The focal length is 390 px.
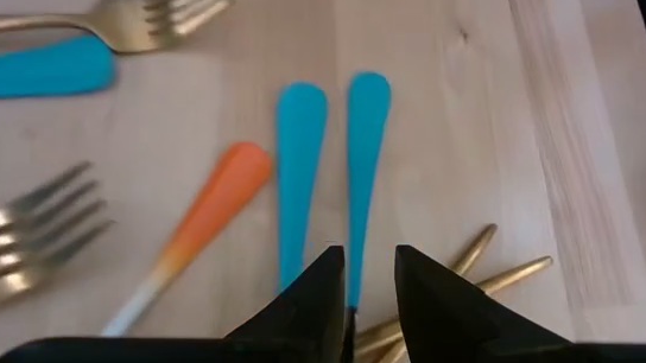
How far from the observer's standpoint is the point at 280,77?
15.4cm

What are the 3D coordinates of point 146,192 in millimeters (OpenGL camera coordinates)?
(-59, -4, -130)

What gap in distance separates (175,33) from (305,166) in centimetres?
7.1

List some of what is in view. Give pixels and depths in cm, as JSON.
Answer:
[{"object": "orange handle", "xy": [216, 208], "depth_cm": 13.2}]

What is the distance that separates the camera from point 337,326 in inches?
2.98

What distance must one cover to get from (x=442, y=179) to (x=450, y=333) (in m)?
0.098

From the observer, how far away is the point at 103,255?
12.1 centimetres

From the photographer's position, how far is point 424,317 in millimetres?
79

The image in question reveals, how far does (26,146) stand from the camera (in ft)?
0.413

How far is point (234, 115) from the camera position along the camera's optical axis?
0.145m

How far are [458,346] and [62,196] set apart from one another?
12.4cm

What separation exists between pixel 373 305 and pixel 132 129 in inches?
4.11

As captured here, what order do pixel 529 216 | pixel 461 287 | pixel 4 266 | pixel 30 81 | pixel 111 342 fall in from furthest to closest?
pixel 529 216 > pixel 30 81 > pixel 4 266 > pixel 461 287 > pixel 111 342

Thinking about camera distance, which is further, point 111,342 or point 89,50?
point 89,50

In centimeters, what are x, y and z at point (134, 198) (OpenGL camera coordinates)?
(-6.2, -0.6, -12.8)

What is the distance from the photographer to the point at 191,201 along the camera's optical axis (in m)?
0.132

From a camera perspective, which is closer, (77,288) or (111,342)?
(111,342)

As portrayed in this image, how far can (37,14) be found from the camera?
138 millimetres
